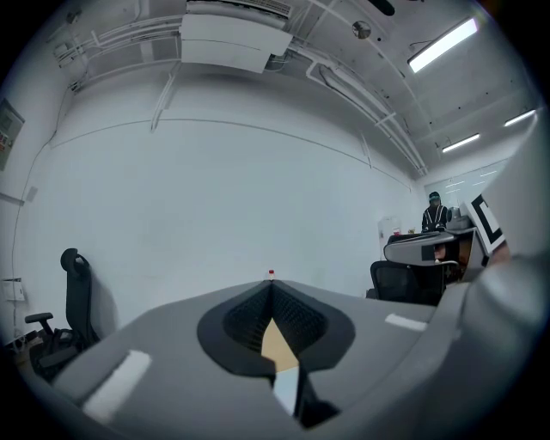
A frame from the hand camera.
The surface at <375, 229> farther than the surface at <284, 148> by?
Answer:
About 0.385 m.
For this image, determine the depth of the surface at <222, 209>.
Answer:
About 0.800 m.
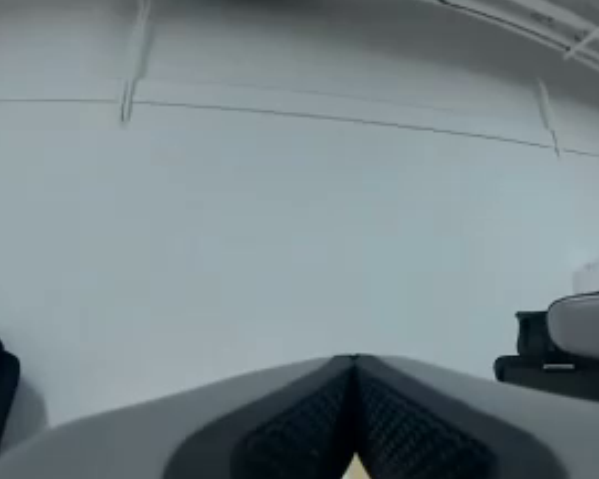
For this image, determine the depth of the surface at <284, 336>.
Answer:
About 1.346 m.
